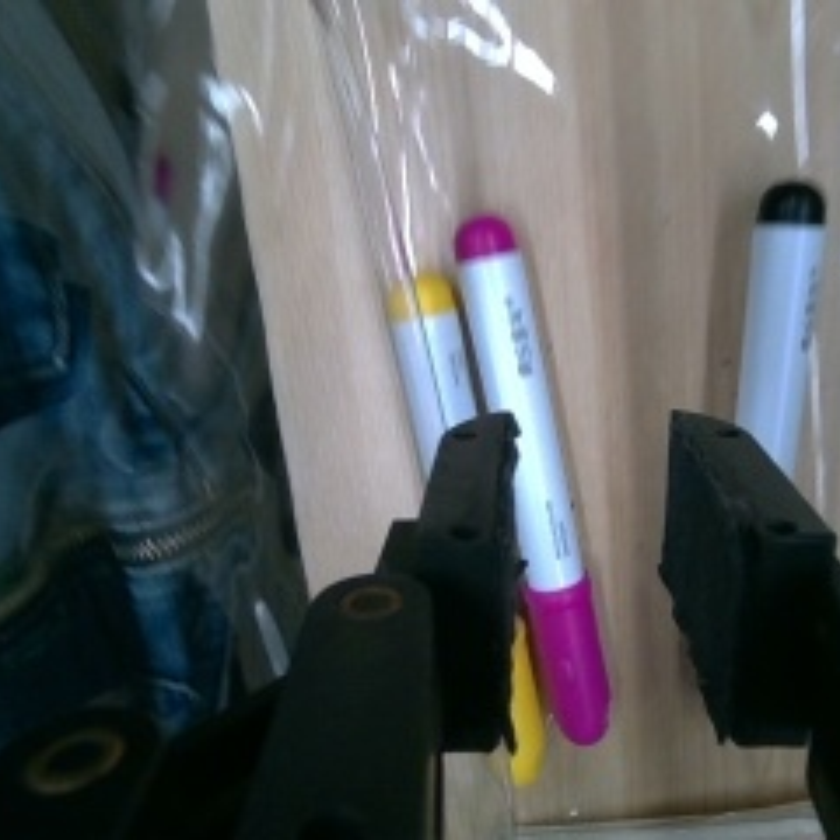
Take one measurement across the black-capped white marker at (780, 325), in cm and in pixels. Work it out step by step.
Real span: about 1.4 cm
Endpoints: (745, 321), (811, 329)
Span in pixels = sqrt((811 - 745)^2 + (329 - 321)^2) = 66 px
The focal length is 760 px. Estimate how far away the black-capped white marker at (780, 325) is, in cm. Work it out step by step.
Distance = focal length * real span / span in pixels = 760 * 1.4 / 66 = 16.1 cm
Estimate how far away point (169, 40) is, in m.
0.18
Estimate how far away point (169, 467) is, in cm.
21.8
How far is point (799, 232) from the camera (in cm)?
16.2
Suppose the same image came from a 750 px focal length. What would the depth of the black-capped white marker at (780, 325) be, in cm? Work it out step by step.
Distance = focal length * real span / span in pixels = 750 * 1.4 / 66 = 15.9 cm
